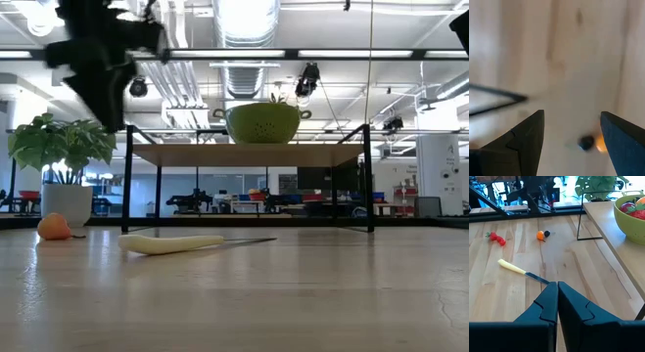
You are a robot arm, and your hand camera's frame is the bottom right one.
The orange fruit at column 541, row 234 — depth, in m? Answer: 0.62 m
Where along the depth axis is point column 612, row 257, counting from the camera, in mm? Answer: 553 mm
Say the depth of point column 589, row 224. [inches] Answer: 29 in
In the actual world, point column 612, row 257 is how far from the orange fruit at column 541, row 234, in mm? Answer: 274 mm
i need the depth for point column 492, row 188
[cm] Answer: 155 cm
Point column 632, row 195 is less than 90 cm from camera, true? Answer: yep
